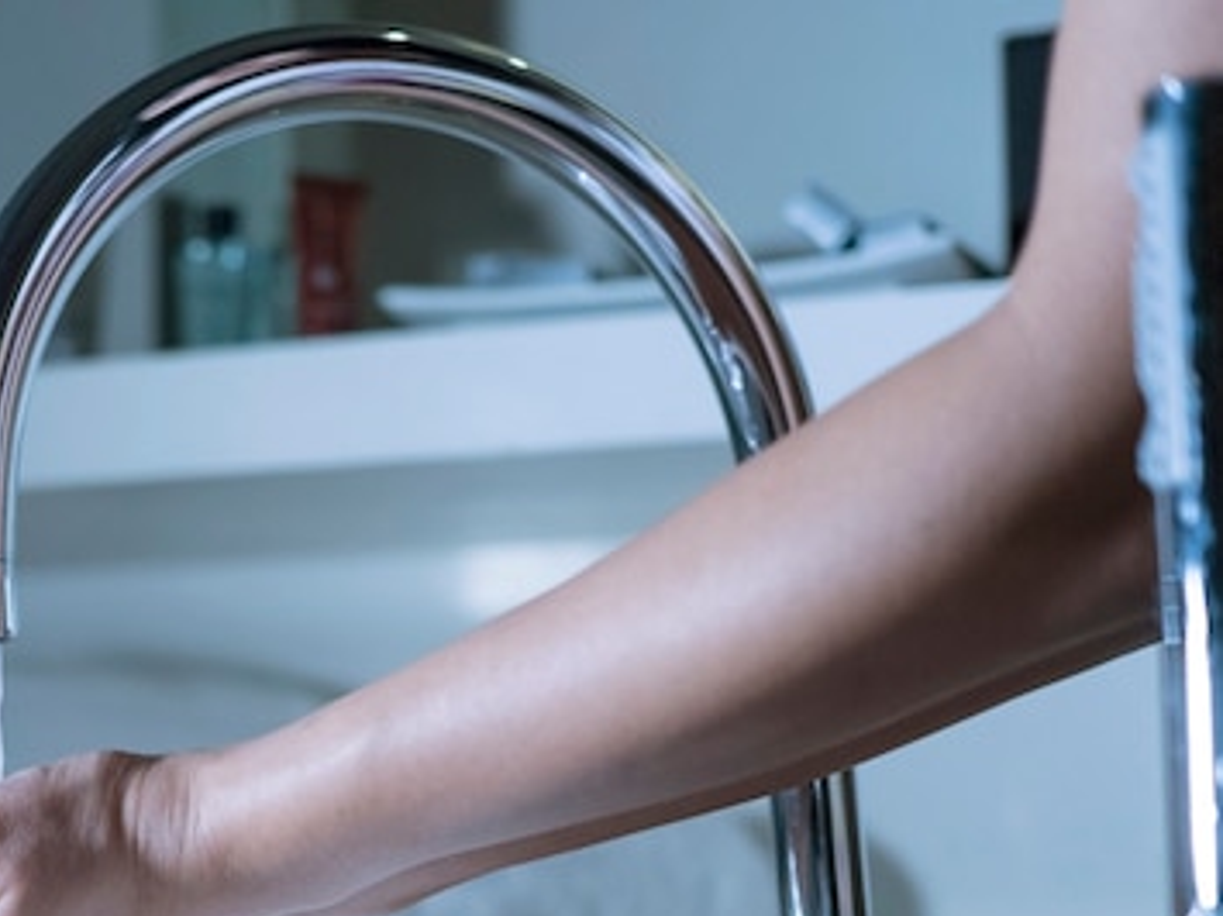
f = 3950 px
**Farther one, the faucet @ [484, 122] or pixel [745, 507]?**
That would be the faucet @ [484, 122].

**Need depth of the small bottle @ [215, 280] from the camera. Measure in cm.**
171.8 centimeters or so.

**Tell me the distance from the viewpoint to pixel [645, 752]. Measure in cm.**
Close to 87.5 centimeters.

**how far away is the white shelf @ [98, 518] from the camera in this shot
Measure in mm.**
The camera is 1645 millimeters from the white shelf @ [98, 518].

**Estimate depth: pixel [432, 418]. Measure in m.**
Somewhere near 1.472 meters.

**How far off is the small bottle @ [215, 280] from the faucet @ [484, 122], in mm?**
About 728 millimeters, straight-line.

